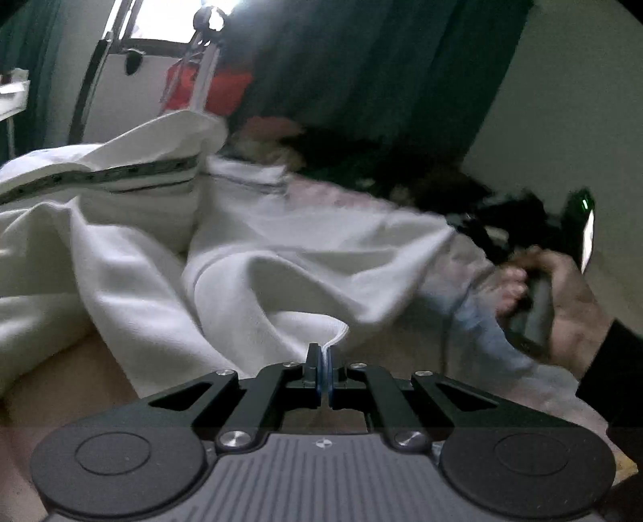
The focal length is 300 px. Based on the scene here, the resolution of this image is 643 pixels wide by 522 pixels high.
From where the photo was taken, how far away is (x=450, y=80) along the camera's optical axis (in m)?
1.341

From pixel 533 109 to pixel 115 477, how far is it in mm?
2104

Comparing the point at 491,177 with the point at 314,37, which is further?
the point at 491,177

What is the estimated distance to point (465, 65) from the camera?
1293 mm

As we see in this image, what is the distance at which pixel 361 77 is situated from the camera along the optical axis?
4.081ft

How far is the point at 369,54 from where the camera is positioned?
117.2 centimetres

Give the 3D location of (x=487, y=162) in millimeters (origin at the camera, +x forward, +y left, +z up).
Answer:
(1629, -1053, 749)

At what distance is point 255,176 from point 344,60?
111.8 centimetres

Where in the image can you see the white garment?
(240, 257)

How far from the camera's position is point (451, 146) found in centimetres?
162.8

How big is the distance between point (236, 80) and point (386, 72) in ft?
2.670

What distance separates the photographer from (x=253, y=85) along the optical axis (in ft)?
3.721

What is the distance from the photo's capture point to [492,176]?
5.277 feet

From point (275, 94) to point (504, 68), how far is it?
4.993 ft

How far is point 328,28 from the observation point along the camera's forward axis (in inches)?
41.05

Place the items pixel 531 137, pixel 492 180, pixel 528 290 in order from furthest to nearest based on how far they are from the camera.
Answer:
pixel 492 180
pixel 531 137
pixel 528 290

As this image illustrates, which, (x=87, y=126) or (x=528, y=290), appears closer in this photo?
(x=528, y=290)

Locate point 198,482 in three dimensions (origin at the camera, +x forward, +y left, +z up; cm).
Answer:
(4.4, 2.4, -3.9)
